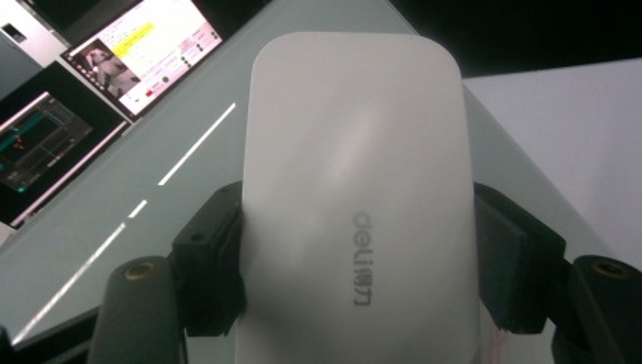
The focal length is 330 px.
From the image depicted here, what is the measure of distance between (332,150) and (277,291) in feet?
0.12

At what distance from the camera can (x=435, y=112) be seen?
87mm

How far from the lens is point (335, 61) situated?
3.51 inches

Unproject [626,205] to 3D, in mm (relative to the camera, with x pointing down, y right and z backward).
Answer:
(19, 254, -272)

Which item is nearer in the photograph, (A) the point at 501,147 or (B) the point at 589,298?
(B) the point at 589,298

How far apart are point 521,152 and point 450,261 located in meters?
0.35

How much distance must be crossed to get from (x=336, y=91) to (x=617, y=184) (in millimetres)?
327

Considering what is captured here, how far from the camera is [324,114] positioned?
0.279 ft

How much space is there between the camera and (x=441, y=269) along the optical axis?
81 mm

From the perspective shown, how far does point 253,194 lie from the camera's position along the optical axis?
8.2 cm

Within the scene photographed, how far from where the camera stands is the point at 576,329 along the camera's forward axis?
0.198 feet

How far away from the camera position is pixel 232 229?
76mm

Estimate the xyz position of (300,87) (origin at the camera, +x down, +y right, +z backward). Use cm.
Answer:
(-2.5, -0.5, -8.7)

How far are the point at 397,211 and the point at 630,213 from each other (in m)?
0.30

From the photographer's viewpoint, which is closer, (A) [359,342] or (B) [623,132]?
(A) [359,342]

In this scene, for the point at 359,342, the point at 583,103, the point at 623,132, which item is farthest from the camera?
the point at 583,103

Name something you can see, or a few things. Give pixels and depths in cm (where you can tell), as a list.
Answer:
- board (188, 152)
- eraser (356, 188): 8.1 cm

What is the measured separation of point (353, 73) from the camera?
8.8 centimetres
